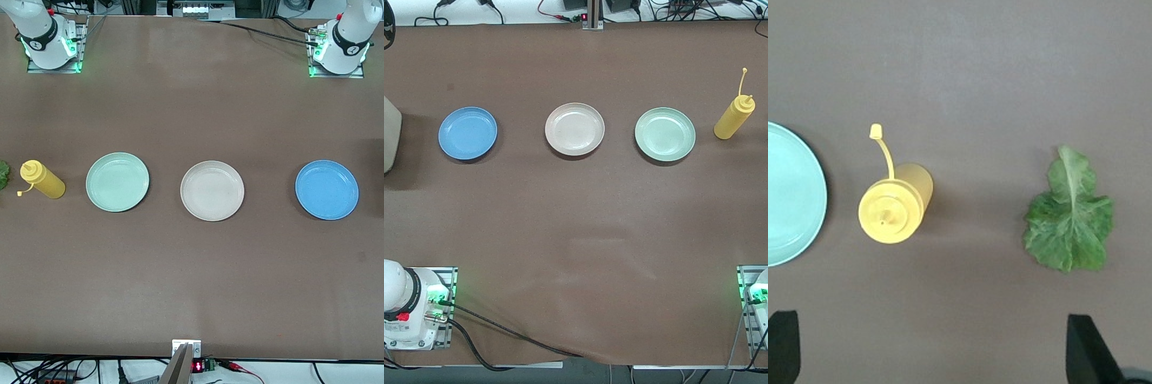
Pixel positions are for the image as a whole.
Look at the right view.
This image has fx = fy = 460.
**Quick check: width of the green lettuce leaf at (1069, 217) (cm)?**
10.7 centimetres

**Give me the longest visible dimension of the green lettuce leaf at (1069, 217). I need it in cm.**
15.7 centimetres

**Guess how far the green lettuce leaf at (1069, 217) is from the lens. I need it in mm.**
591 millimetres

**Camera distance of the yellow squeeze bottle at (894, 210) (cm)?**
44.6 centimetres

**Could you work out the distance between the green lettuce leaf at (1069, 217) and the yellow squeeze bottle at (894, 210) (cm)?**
25.0 centimetres

